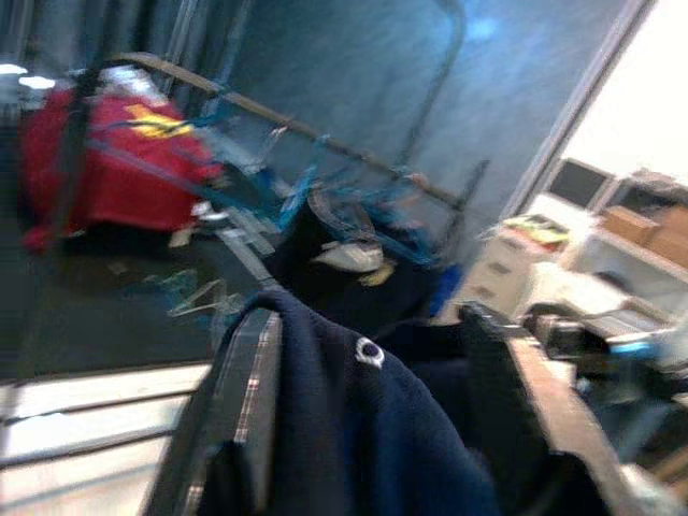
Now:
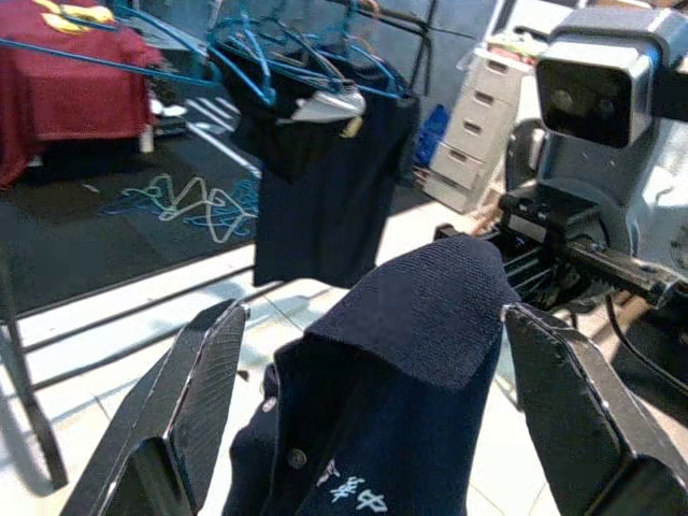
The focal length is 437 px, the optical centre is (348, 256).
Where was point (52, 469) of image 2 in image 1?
out of view
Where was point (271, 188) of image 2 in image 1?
hidden
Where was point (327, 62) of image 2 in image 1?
[367, 219]
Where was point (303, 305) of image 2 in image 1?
hidden
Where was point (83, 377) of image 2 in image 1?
[47, 464]
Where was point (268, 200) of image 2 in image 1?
hidden
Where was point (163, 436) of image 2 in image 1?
on the gripper
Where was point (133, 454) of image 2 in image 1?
on the gripper
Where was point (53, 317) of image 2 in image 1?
[42, 390]
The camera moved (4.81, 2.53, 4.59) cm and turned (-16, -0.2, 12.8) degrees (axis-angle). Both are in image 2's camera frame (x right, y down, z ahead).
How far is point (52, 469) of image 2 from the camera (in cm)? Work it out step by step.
Match in image 1: out of view, so can't triangulate
Depth by eye ~ 80.6 cm
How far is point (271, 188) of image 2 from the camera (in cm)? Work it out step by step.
Match in image 1: hidden, so can't triangulate
Depth by eye ~ 97.9 cm
